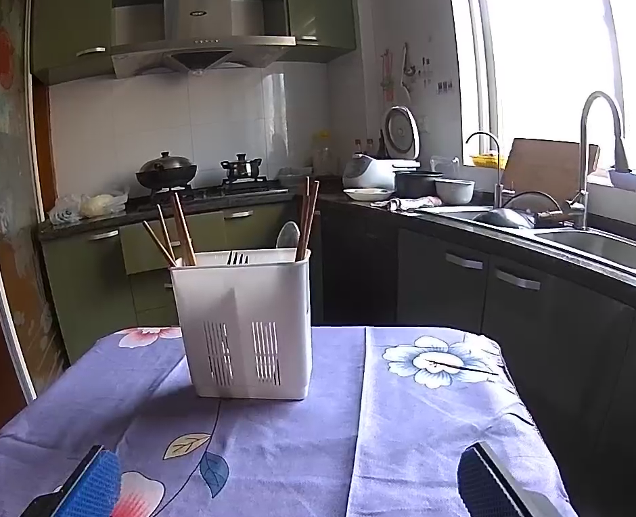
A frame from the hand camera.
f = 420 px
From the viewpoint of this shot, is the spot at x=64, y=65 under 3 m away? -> yes
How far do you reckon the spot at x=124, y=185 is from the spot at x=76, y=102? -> approximately 0.61 m
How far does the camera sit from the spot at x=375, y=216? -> approximately 1.43 m
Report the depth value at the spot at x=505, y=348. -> approximately 0.91 m
